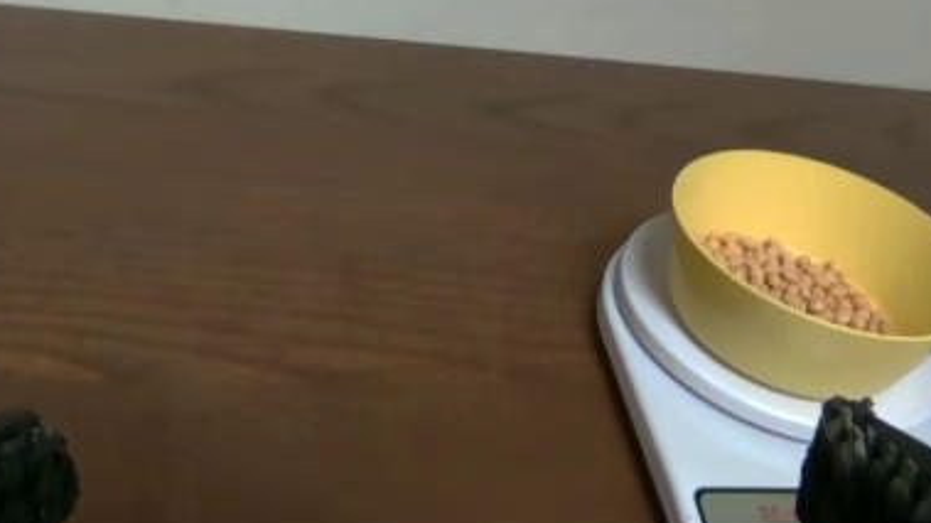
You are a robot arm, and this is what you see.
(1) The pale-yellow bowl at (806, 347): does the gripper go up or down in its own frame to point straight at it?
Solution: down
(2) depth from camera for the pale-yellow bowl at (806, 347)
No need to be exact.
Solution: 27 centimeters
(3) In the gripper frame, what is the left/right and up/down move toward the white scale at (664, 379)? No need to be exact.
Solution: 9 centimeters to the right; 14 centimeters down
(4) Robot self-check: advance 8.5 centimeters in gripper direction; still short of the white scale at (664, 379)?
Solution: yes
